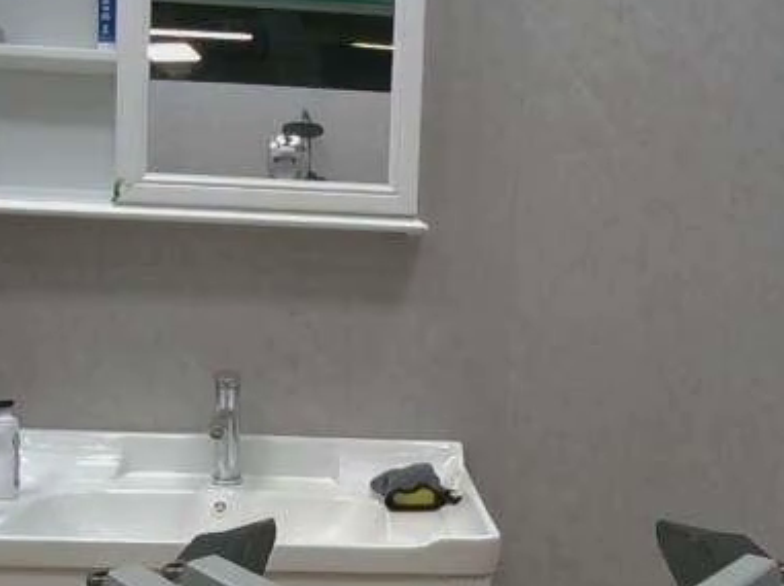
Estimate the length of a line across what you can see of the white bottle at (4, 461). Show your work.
Physical size ≈ 15.4 cm
Edge pixels: (4, 399), (4, 498)
Size in pixels = 498 − 399 = 99 px
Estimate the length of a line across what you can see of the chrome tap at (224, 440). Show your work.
Physical size ≈ 19.0 cm
Edge pixels: (223, 373), (225, 484)
Size in pixels = √((225 − 223)² + (484 − 373)²) = 111 px
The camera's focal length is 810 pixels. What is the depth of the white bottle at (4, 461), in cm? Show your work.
Distance = focal length × physical size / size in pixels = 810 × 15.4 / 99 = 126.0 cm
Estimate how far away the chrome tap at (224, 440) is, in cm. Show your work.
Distance = focal length × physical size / size in pixels = 810 × 19.0 / 111 = 138.6 cm
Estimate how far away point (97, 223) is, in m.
1.375
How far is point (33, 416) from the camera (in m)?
1.389
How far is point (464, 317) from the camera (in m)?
1.443
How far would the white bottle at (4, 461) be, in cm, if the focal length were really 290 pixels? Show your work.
Distance = focal length × physical size / size in pixels = 290 × 15.4 / 99 = 45.1 cm
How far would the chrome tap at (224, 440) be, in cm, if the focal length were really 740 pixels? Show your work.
Distance = focal length × physical size / size in pixels = 740 × 19.0 / 111 = 126.7 cm
